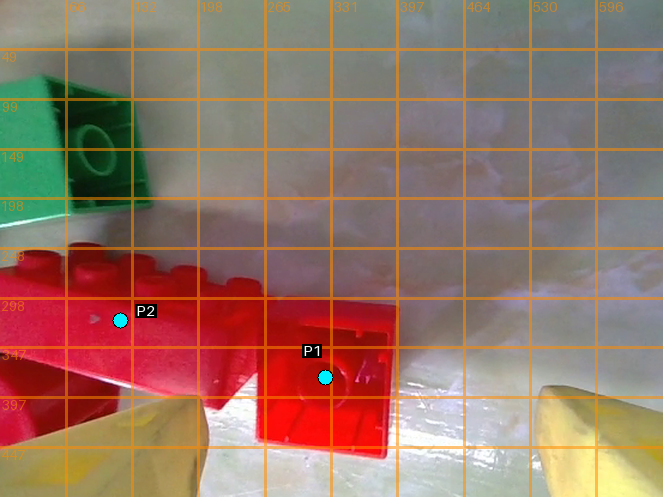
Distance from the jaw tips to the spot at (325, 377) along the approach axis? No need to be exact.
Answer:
17 millimetres
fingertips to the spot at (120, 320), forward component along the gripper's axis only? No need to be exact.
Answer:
18 millimetres
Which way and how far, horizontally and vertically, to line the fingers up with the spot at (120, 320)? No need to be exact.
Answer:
left: 56 millimetres, then up: 10 millimetres
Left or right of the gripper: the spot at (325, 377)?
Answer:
left
